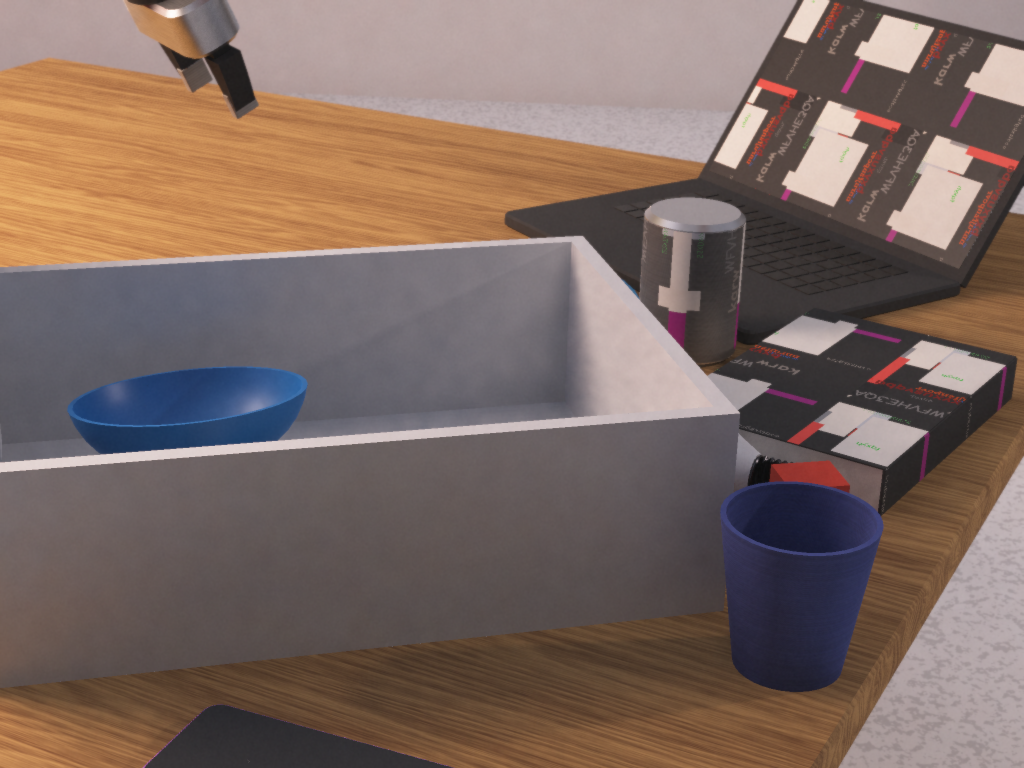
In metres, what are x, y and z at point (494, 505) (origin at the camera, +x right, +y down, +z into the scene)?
(-0.009, 0.063, 0.929)

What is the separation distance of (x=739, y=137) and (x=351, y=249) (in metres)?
0.644

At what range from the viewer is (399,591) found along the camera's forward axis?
3.067ft

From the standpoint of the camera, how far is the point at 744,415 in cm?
115.7

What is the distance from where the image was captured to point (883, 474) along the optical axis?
109.0cm

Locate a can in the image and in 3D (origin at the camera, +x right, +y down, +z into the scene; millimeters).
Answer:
(694, 274), at (131, -79, 1282)

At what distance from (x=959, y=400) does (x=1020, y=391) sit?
122 millimetres

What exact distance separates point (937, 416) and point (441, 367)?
1.083 ft

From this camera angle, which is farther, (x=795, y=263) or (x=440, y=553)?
(x=795, y=263)

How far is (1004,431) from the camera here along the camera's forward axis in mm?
1224

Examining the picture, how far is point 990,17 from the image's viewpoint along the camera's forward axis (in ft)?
14.437

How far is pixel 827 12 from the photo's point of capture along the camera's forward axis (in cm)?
168.6

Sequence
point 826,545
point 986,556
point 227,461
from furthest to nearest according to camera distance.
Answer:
point 986,556 → point 826,545 → point 227,461

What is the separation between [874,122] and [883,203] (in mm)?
87

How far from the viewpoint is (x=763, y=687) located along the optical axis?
0.920m

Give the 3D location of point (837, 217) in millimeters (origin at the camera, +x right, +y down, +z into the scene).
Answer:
(289, -148, 1586)

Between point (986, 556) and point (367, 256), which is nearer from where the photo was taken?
point (367, 256)

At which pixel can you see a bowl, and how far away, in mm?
(189,405), 1114 mm

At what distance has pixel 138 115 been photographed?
193.1cm
